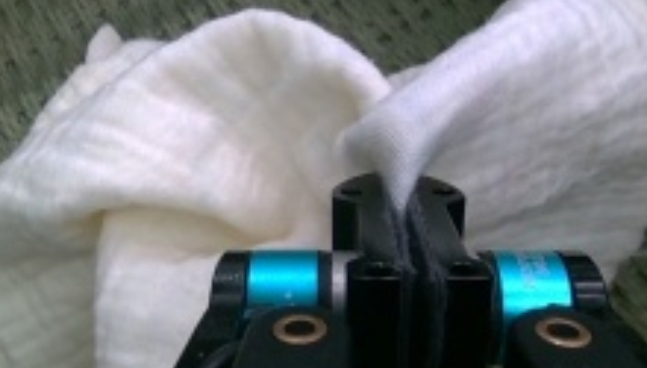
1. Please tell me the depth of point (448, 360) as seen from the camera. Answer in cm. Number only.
8
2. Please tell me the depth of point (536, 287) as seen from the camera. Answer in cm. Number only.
8
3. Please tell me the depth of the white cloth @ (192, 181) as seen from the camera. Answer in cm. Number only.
14
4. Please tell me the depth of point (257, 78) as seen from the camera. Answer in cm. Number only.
14
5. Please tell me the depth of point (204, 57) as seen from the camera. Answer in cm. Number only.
14
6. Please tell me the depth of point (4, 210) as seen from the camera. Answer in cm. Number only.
15
